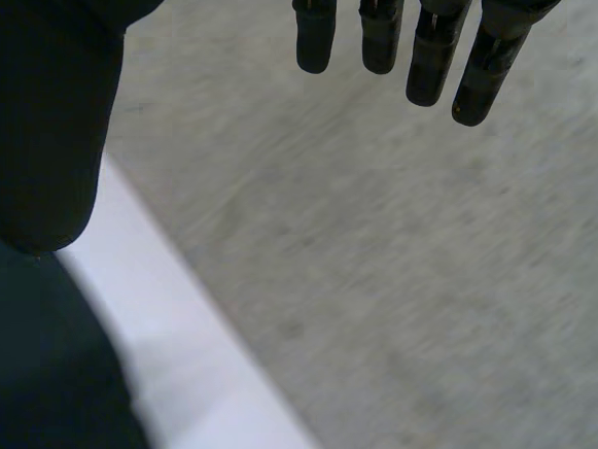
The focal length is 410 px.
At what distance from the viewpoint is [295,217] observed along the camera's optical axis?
1.882 feet

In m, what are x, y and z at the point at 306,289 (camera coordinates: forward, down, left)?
(0.564, 0.090, -0.010)

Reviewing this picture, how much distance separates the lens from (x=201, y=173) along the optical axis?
2.018ft

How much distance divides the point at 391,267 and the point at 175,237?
0.323 metres

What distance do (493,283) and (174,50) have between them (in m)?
0.580

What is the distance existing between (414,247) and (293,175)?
0.193 meters

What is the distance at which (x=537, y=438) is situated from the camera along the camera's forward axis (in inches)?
19.00

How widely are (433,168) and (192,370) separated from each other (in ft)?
1.288

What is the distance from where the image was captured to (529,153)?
0.503 metres

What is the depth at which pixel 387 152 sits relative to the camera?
547mm

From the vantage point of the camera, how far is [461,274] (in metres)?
0.514

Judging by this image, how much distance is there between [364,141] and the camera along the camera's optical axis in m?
0.556

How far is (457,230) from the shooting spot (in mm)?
519

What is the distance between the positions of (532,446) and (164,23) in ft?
2.591

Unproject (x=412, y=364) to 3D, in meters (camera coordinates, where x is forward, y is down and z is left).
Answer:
(0.523, 0.179, -0.146)

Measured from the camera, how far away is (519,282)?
1.632 ft

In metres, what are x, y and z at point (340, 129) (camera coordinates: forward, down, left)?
(0.565, -0.133, -0.058)

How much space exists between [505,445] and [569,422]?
7.7 cm
